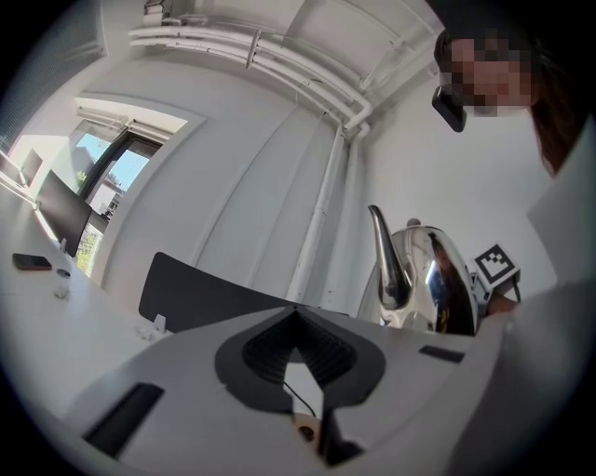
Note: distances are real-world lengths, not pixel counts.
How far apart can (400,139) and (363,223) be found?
38.52 inches

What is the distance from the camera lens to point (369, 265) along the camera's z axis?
930mm

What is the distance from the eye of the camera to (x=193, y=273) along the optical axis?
38.3 cm

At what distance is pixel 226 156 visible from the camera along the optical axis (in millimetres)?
757

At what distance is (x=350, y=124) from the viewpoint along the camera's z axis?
1.192 meters

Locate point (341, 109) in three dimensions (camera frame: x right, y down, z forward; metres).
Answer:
(0.438, -1.314, 1.106)

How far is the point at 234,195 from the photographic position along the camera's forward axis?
74.3 cm

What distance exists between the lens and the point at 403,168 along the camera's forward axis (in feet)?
3.078

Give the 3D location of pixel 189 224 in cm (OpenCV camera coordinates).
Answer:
(-55.8, -6.5, 61.2)

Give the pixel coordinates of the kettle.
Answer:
(432, 278)

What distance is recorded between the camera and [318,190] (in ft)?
3.347

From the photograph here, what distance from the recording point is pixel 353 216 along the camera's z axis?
1146mm

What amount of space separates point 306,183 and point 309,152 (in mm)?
325

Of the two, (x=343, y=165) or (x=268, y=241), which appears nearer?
(x=268, y=241)

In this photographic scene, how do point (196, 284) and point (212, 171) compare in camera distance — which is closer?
point (196, 284)

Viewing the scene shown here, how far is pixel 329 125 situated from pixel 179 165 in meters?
1.477

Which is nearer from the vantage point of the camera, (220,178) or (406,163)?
(220,178)

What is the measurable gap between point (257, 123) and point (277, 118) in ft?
0.703
